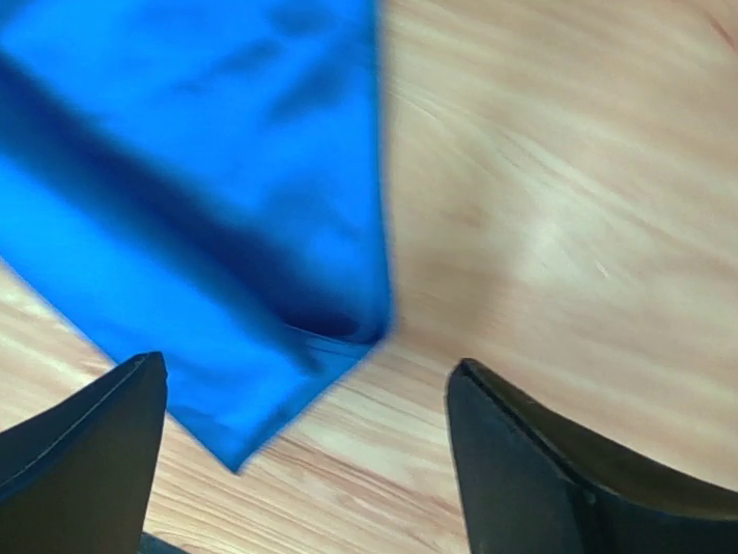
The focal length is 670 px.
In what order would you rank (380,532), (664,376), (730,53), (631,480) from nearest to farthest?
1. (631,480)
2. (730,53)
3. (664,376)
4. (380,532)

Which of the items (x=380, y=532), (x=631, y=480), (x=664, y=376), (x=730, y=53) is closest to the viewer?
(x=631, y=480)

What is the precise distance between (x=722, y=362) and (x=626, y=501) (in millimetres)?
185

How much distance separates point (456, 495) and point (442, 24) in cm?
16.4

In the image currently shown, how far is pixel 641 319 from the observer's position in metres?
0.230

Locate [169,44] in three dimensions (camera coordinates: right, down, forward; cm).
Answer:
(-6.8, -7.9, 22.2)

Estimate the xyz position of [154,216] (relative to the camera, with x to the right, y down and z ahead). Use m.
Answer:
(-0.076, -0.021, 0.231)

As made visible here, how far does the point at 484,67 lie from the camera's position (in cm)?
21.7

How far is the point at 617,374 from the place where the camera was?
0.770 feet

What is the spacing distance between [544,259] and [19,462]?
0.182m

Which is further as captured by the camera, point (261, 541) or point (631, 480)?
point (261, 541)

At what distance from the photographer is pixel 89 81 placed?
227 millimetres

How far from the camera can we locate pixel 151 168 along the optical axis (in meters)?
0.232

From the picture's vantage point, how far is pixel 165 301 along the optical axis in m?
0.228

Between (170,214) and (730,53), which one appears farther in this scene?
(170,214)

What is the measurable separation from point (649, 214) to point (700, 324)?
41 millimetres

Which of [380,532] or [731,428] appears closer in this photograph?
[731,428]

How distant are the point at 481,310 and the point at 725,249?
7.8 centimetres

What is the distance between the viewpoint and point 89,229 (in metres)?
0.222

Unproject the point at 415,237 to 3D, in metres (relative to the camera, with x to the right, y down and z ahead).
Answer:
(0.015, -0.013, 0.230)

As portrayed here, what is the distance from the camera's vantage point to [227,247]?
0.775ft

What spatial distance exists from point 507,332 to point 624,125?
2.98 inches

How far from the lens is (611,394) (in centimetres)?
23.7
